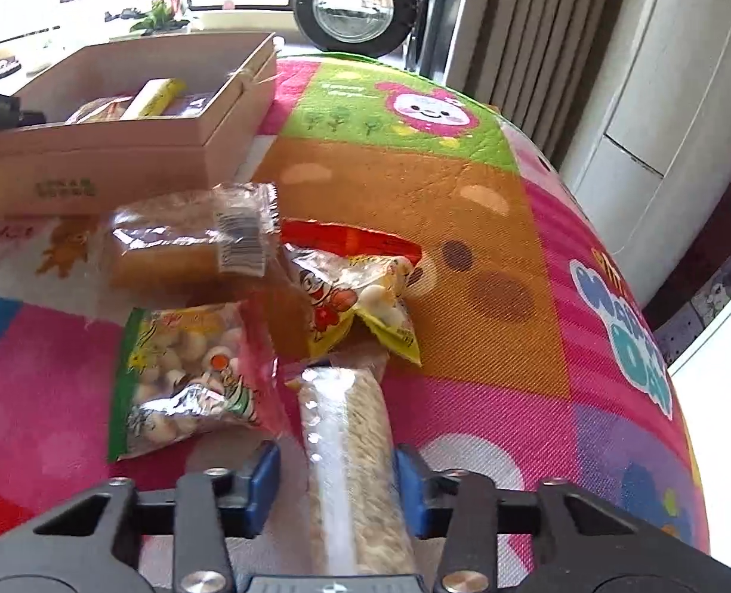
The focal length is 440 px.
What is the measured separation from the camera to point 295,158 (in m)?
0.31

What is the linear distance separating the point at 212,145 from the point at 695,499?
0.37 metres

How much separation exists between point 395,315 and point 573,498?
0.13 metres

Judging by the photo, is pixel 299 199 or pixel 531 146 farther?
pixel 531 146

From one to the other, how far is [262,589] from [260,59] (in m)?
0.35

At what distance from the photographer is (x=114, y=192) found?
0.775 feet

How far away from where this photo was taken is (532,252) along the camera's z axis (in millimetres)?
273

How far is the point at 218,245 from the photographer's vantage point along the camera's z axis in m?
0.20

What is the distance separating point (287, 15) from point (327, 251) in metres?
2.67

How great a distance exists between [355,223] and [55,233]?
0.19 meters

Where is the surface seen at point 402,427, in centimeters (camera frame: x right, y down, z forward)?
(1.6, 5.3, 17.7)

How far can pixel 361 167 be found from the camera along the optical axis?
31.0cm

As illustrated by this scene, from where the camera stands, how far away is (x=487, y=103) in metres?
0.90

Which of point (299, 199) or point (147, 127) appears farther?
point (299, 199)

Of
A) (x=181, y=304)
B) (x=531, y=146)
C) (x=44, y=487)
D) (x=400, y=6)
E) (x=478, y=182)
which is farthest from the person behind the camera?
(x=400, y=6)

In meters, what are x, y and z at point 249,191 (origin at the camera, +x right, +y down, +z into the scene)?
(-0.060, -0.057, 0.225)

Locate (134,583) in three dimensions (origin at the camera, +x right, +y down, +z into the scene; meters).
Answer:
(-0.032, 0.040, 0.046)

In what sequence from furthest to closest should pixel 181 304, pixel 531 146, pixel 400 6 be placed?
pixel 400 6 → pixel 531 146 → pixel 181 304

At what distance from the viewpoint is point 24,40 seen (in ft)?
6.85

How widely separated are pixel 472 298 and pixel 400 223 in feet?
0.22

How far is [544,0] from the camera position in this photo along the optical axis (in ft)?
2.31

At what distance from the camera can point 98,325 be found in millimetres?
192

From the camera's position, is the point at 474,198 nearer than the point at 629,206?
Yes
